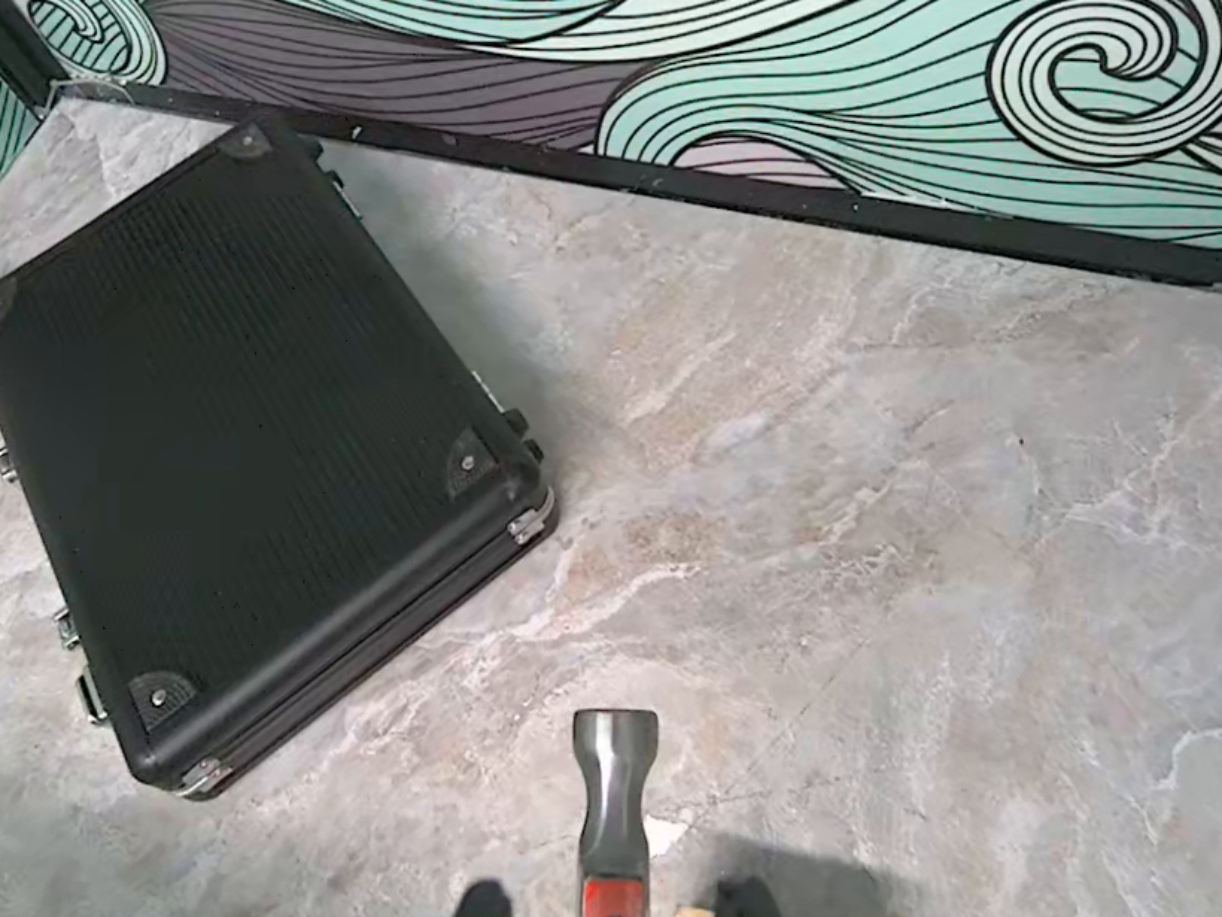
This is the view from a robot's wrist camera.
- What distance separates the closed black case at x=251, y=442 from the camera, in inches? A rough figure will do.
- 19 in
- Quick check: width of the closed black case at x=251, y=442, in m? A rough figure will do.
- 0.21 m
